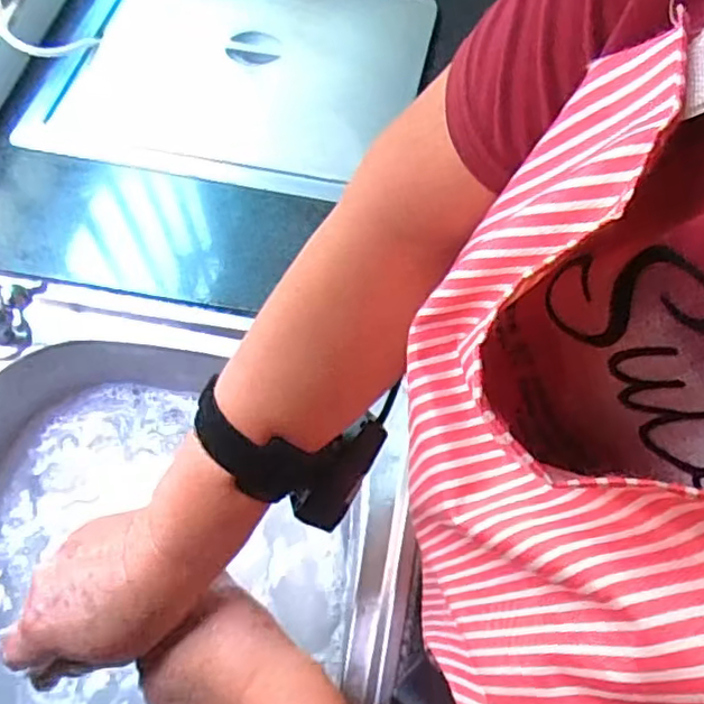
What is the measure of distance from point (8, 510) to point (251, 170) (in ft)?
1.109

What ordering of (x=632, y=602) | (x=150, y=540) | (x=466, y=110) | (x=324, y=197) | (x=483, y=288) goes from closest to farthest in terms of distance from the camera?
(x=632, y=602), (x=483, y=288), (x=466, y=110), (x=150, y=540), (x=324, y=197)

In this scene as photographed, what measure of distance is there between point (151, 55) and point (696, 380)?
62.1 centimetres

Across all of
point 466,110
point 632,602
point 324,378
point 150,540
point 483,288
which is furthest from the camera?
point 150,540

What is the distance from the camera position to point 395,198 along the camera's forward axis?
0.922ft

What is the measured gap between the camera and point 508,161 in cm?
24.1

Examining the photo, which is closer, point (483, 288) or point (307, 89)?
point (483, 288)

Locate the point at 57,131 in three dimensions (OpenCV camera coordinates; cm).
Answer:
(-26.2, -19.7, 62.2)

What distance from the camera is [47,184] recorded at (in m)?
0.602

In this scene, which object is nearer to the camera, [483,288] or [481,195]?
[483,288]

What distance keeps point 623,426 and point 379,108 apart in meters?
0.482

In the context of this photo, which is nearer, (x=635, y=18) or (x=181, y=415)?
(x=635, y=18)

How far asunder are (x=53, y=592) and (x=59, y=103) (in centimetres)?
45.8

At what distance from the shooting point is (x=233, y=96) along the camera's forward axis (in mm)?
621

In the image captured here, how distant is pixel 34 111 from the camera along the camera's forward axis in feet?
2.072

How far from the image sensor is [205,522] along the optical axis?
0.351m

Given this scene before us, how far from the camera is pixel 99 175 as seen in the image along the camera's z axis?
1.964ft

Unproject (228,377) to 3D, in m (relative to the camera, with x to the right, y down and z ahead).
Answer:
(-0.062, 0.012, 0.348)

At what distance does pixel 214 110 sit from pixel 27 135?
0.168m

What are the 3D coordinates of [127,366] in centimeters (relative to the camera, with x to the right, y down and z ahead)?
(-18.3, 1.1, 56.9)

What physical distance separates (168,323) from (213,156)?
161 mm

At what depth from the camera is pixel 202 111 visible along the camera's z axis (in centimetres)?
61.6

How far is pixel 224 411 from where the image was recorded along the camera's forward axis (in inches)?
13.55
